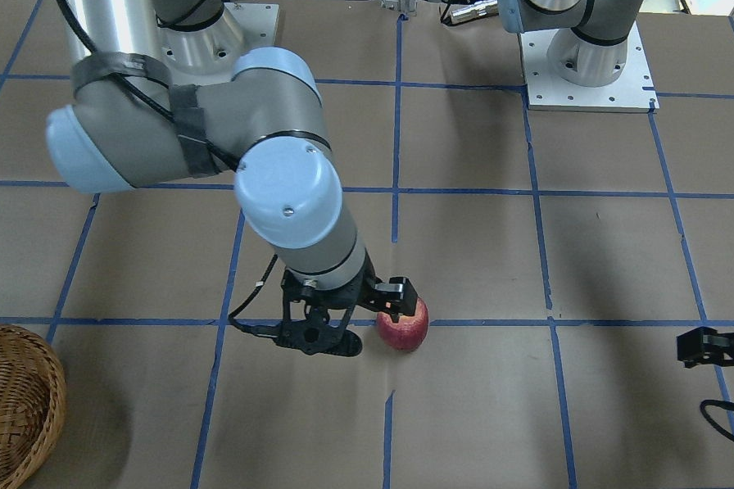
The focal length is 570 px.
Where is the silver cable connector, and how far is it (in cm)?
(464, 13), 117.5 cm
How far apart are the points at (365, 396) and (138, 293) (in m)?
0.38
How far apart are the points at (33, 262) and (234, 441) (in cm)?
43.0
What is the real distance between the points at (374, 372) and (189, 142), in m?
0.45
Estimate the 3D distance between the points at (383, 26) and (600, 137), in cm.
49.0
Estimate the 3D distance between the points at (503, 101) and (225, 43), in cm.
52.4
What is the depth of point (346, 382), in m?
0.81
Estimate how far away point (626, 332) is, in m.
0.86
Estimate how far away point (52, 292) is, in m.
0.85
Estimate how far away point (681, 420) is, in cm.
80.0
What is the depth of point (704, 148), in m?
1.05
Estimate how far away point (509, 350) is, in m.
0.84
